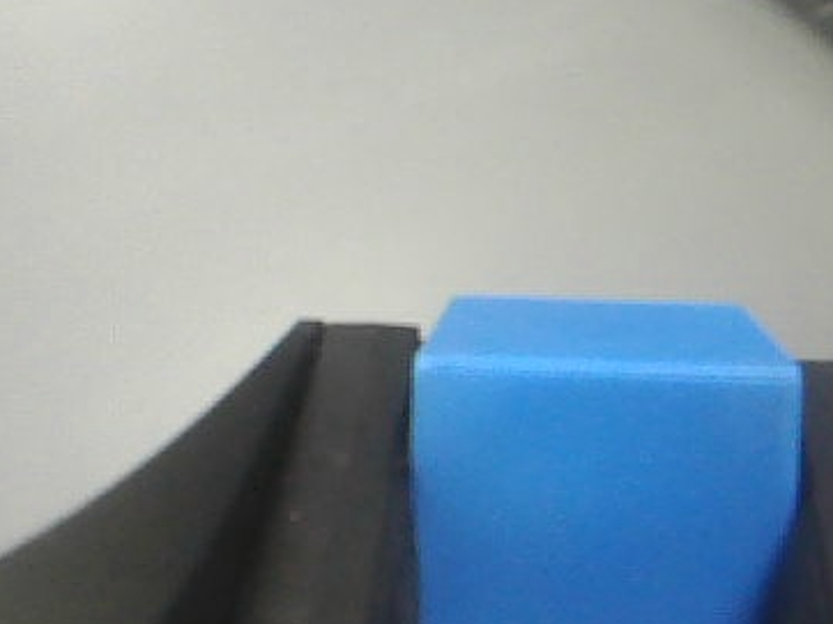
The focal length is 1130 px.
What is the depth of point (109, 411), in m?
1.18
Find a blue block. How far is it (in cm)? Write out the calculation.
Position in the image: (604, 565)
Opposite edges: (417, 518), (792, 526)
Size in the image = sqrt((792 - 417)^2 + (526 - 518)^2) = 375 px
Physical size: about 3.6 cm
Distance from the camera = focal length * physical size / size in the image = 1130 * 3.6 / 375 = 10.8 cm
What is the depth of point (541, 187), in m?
1.43
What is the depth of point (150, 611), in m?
0.07
